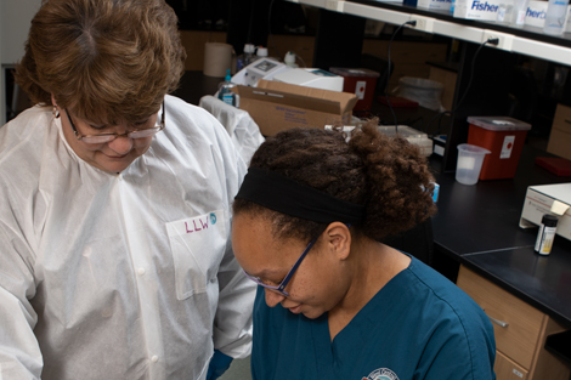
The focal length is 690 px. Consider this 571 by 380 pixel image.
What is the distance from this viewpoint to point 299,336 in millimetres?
1112

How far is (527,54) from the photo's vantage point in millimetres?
2271

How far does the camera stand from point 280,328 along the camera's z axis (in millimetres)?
1172

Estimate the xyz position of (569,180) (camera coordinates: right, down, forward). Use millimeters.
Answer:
(1193, -38, 2884)

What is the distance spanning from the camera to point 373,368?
1.02 m

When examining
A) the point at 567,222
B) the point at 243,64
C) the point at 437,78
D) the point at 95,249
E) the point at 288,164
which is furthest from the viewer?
the point at 437,78

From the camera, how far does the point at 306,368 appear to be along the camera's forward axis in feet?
3.60

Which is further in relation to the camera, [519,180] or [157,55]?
[519,180]

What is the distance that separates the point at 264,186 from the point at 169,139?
389 mm

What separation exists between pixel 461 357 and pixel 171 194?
0.60m

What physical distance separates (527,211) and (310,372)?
4.71ft

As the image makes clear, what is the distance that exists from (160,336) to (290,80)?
2.14 m

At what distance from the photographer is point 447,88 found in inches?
234

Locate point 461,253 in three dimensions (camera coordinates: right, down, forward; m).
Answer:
(0.54, 0.19, 2.08)

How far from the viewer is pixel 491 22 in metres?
2.48

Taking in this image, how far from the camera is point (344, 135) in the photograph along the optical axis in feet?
3.45

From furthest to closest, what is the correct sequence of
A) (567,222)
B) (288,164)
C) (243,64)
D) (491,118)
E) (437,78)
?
(437,78), (243,64), (491,118), (567,222), (288,164)

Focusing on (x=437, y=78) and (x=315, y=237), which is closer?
(x=315, y=237)

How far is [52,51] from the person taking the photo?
0.99m

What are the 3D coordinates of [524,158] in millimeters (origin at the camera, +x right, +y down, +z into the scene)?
(1143, -148, 3292)

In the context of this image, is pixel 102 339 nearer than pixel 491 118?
Yes

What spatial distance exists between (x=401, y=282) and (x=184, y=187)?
47 centimetres

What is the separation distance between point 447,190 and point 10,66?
3.35 meters
